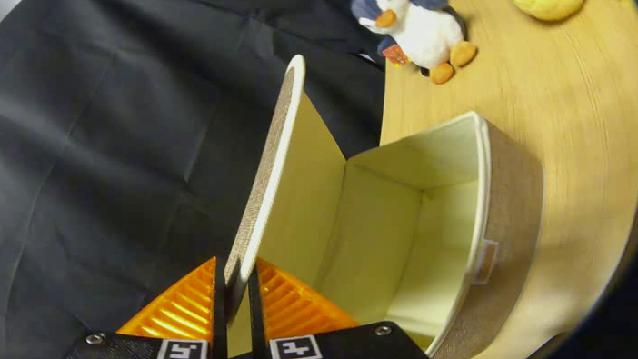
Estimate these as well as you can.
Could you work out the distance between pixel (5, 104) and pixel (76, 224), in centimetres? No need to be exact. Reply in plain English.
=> Going straight from pixel (5, 104) to pixel (76, 224) covers 52 cm.
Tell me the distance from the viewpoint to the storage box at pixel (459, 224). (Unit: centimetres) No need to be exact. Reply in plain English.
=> Seen from the camera, the storage box at pixel (459, 224) lies at a depth of 37 cm.
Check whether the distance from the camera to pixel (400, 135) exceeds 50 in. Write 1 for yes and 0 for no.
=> 0
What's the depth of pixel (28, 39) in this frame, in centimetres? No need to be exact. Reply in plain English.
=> Pixel (28, 39) is at a depth of 55 cm.
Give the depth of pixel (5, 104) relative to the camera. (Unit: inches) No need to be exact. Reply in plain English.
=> Pixel (5, 104) has a depth from the camera of 20 in.
